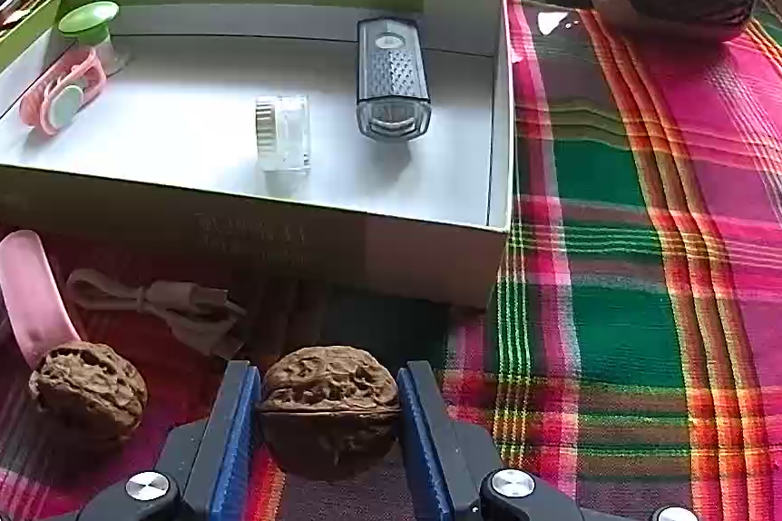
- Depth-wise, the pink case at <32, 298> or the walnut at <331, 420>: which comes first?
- the walnut
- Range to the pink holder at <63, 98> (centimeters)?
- 23.1 cm
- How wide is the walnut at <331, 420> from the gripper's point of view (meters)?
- 0.028 m
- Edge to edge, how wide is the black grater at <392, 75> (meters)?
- 0.026 m
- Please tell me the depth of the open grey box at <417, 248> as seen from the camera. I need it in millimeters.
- 148 mm
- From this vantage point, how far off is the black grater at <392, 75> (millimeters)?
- 203 mm
